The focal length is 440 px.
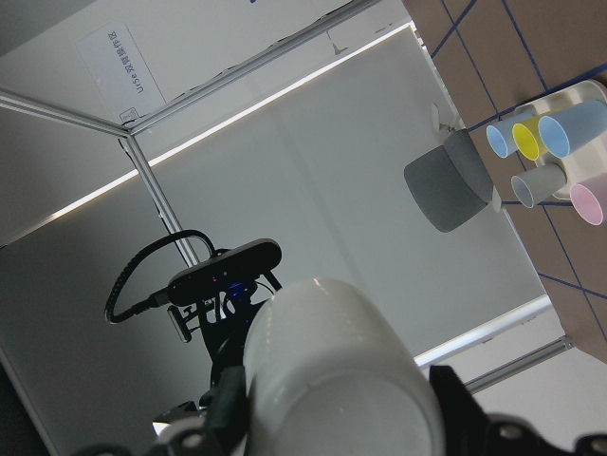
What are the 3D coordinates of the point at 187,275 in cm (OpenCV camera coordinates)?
(-8.7, 3.6, 31.3)

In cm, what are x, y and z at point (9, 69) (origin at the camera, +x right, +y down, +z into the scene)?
(-161.4, -83.4, 234.0)

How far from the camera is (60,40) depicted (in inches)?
91.11

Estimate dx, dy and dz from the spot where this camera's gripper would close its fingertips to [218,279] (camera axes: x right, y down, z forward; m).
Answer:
(-0.076, -0.021, 0.156)

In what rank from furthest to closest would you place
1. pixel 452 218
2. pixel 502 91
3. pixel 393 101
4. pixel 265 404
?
pixel 393 101 → pixel 452 218 → pixel 502 91 → pixel 265 404

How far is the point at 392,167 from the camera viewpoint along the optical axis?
2.30 m

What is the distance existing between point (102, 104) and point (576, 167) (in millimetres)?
2270

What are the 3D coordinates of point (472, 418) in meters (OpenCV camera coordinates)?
(0.044, 0.052, 0.117)

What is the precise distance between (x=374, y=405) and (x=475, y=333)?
245.7 centimetres

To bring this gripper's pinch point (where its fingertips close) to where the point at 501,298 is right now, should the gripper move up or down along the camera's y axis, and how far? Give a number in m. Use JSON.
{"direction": "down", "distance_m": 0.333}

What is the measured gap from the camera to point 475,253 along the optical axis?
231.3cm

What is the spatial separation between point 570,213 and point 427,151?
1383 mm

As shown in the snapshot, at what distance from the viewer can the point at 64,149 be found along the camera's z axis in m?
2.33

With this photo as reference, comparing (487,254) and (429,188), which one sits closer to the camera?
(429,188)

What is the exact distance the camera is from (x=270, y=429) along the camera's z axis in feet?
0.39

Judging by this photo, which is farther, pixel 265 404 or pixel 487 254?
pixel 487 254

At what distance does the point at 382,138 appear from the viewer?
229.0 cm

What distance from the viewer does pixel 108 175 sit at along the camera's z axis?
233.4 centimetres

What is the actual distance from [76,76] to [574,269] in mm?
2444

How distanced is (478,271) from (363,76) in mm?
1186

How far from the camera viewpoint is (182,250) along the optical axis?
4.315 feet

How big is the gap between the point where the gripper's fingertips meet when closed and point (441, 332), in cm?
237.4

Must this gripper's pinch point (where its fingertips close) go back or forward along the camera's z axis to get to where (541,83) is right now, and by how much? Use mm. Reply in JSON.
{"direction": "forward", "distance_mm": 673}

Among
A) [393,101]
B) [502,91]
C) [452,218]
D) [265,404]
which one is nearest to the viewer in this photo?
[265,404]

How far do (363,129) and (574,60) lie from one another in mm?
1603

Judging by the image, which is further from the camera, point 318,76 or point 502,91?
point 318,76

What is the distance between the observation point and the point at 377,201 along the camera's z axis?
2.32 meters
